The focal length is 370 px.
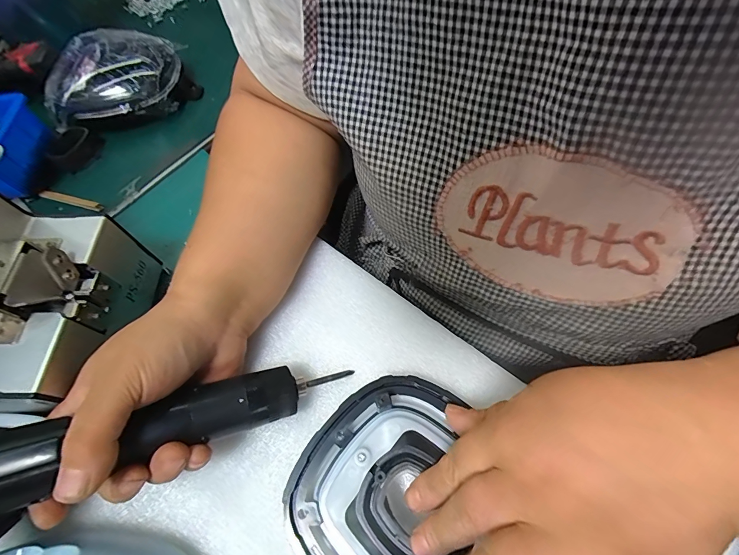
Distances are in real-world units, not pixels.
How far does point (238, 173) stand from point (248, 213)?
0.041 m

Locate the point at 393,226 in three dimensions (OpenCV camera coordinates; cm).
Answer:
(1.8, -3.7, 27.3)

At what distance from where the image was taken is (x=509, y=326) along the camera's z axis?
28.8 cm

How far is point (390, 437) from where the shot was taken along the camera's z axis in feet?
0.734

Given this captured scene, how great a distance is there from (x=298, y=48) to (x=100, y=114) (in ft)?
0.892

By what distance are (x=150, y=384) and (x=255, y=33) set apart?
9.86 inches

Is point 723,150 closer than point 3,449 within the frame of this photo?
Yes

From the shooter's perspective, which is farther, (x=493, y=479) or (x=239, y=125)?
(x=239, y=125)

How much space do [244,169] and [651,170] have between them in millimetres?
252

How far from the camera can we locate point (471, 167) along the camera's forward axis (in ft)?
0.679

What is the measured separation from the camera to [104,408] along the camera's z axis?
0.185 metres

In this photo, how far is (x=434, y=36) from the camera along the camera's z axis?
192mm

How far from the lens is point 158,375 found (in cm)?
20.4

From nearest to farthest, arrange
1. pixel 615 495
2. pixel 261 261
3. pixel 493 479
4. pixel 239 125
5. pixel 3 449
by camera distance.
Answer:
pixel 615 495 → pixel 493 479 → pixel 3 449 → pixel 261 261 → pixel 239 125

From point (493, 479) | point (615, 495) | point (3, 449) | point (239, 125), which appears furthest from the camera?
point (239, 125)

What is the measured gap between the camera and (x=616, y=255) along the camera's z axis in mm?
193

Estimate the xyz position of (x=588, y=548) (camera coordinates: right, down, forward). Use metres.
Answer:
(0.077, 0.096, 0.132)

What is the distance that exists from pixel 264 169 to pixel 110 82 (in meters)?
0.273

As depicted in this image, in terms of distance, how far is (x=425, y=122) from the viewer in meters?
0.215

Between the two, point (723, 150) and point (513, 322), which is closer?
point (723, 150)

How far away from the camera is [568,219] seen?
19.2cm

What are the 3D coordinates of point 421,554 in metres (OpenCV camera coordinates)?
(0.027, 0.145, 0.195)

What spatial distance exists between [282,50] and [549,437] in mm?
289
